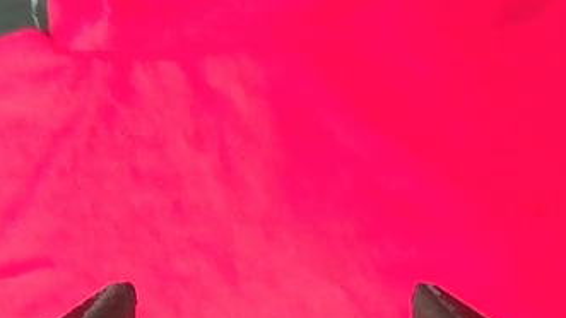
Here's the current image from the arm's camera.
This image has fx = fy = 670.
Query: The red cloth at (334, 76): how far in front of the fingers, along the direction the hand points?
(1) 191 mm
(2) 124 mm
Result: (2)
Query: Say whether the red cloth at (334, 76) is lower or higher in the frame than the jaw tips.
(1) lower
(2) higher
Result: (2)
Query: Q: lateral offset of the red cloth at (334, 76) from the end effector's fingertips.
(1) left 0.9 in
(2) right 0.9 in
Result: (2)
